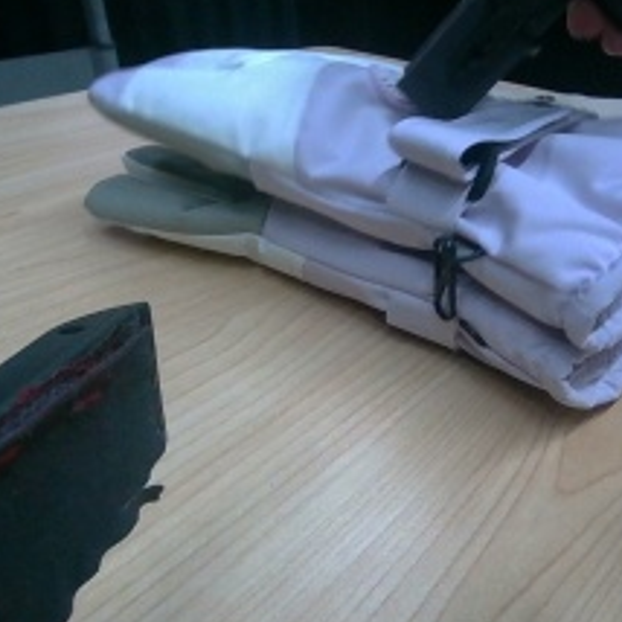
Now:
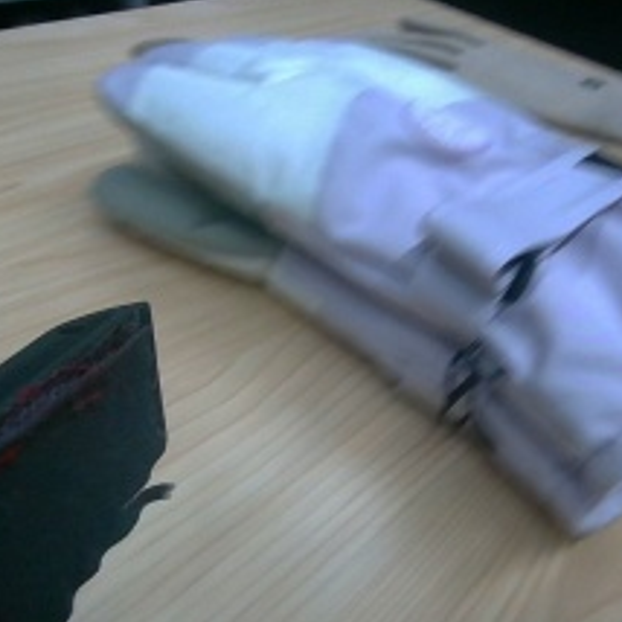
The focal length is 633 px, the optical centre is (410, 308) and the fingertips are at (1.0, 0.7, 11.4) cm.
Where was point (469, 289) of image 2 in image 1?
[437, 190]
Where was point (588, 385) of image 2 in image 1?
[554, 243]
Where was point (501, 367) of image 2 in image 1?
[475, 248]
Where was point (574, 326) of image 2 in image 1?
[535, 202]
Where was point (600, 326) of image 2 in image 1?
[559, 200]
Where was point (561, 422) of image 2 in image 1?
[534, 274]
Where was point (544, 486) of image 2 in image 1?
[530, 360]
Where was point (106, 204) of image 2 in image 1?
[99, 212]
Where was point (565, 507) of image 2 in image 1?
[552, 373]
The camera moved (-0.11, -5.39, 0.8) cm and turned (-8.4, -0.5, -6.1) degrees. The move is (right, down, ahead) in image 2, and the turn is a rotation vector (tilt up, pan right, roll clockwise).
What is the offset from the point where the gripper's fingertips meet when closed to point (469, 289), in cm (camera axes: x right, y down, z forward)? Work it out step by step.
In image 1: (437, 190)
Lens distortion: small
Corrected for the turn = (437, 190) rotated by (8.4, 0.5, 6.1) degrees = (462, 95)
Parallax in y = 95 - 289 = -194 px
Pixels from centre = 95 - 308 = -213 px
Depth = (focal length * move down - pixels from centre * move ahead) / parallax = (633 * (-5.39) - (-213) * 0.8) / (-194) = (-3411.87 - (-170.4)) / (-194) = -3241.47 / (-194) = 16.7 cm
Right of the camera = (x - centre x) * depth / focal length = (469 - 410) * 16.7 / 633 = 1.6 cm
Down from the camera = (y - centre y) * depth / focal length = (289 - 308) * 16.7 / 633 = -0.5 cm
Offset = (right, down, depth) - fingertips = (1.6, -0.5, 16.7) - (1.0, 0.7, 11.4) = (0.6, -1.2, 5.3) cm
Between the fingers? no
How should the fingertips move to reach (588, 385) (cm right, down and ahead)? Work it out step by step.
In image 1: (554, 243)
Lens distortion: small
Corrected for the turn = (554, 243) rotated by (8.4, 0.5, 6.1) degrees = (575, 164)
Parallax in y = 164 - 385 = -221 px
Pixels from centre = 164 - 308 = -144 px
Depth = (focal length * move down - pixels from centre * move ahead) / parallax = (633 * (-5.39) - (-144) * 0.8) / (-221) = (-3411.87 - (-115.2)) / (-221) = -3296.67 / (-221) = 14.9 cm
Right of the camera = (x - centre x) * depth / focal length = (588 - 410) * 14.9 / 633 = 4.2 cm
Down from the camera = (y - centre y) * depth / focal length = (385 - 308) * 14.9 / 633 = 1.8 cm
Offset = (right, down, depth) - fingertips = (4.2, 1.8, 14.9) - (1.0, 0.7, 11.4) = (3.2, 1.1, 3.5) cm
Between the fingers? no
